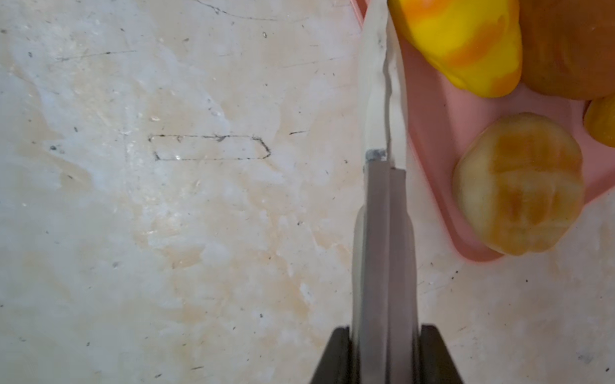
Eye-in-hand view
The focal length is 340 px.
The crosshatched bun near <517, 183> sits 6 inches from the camera.
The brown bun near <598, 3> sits 5 inches from the camera.
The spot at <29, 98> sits 7 inches from the camera.
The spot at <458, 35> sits 5 inches from the camera.
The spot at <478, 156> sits 7 inches from the camera.
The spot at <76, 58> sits 7 inches from the camera.
